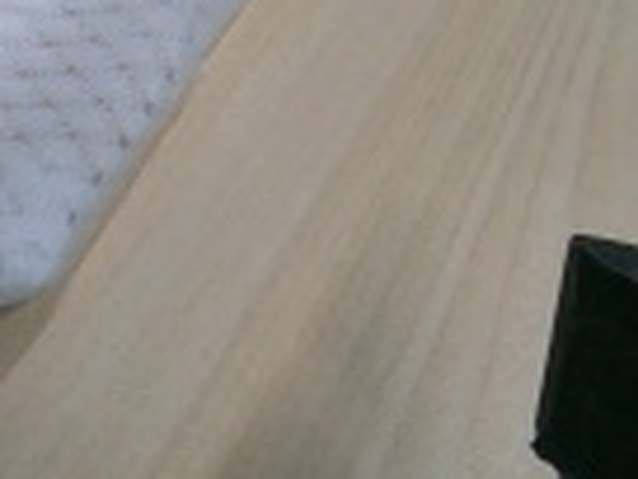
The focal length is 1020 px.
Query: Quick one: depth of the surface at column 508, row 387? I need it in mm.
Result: Somewhere near 141 mm.
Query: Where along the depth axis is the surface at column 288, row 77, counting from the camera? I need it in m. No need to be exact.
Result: The surface at column 288, row 77 sits about 0.16 m away.
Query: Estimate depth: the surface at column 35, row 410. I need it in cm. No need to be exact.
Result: I'd estimate 12 cm.
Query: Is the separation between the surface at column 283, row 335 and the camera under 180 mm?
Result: yes
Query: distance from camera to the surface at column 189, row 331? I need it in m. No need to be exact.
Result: I'd say 0.13 m.
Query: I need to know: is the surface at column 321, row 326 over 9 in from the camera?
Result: no
